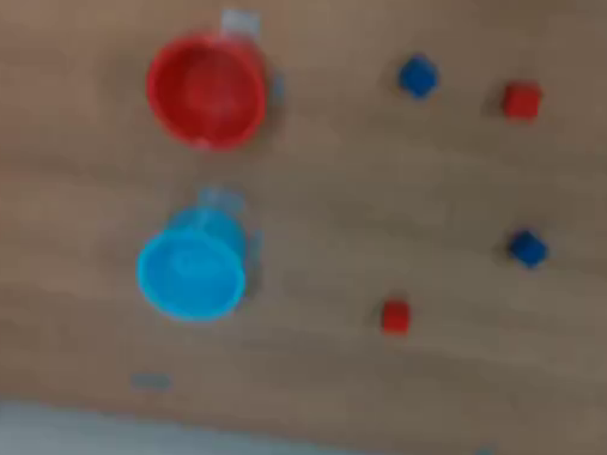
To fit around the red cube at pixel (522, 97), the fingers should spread 3.1 cm.
